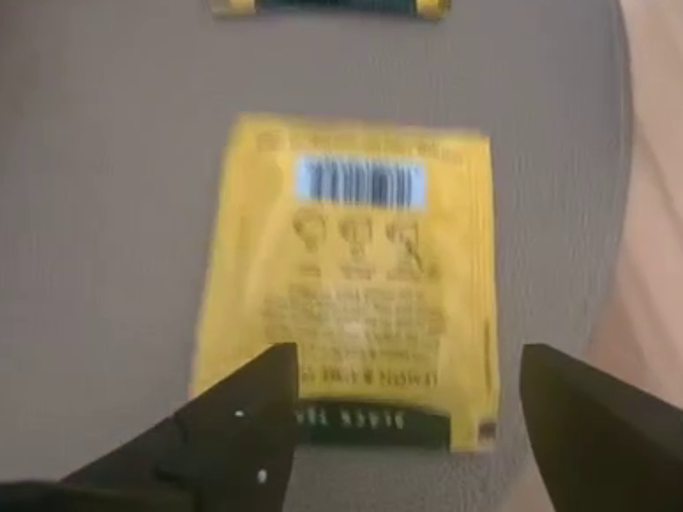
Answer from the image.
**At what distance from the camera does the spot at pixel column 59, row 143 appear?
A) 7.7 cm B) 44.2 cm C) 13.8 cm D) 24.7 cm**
C) 13.8 cm

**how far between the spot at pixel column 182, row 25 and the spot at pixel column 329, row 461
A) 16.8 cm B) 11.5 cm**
B) 11.5 cm

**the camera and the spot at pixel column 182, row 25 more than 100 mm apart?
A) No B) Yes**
B) Yes

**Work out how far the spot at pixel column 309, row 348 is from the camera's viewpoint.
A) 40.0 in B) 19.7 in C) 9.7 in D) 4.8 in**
D) 4.8 in

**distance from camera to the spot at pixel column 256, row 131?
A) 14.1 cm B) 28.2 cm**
A) 14.1 cm

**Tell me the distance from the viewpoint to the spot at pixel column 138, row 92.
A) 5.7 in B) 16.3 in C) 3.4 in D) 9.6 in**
A) 5.7 in

